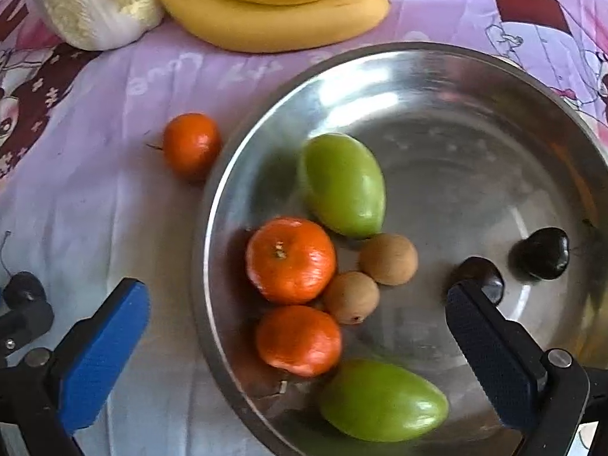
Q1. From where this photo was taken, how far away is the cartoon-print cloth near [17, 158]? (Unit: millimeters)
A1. 225 millimeters

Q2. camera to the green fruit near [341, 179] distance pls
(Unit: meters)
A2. 0.161 meters

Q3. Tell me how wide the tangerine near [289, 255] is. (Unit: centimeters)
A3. 4.0 centimeters

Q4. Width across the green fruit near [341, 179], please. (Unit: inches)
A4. 1.5 inches

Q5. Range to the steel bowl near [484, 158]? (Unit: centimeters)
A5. 19.3 centimeters

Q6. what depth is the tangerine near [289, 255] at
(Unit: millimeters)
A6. 149 millimeters

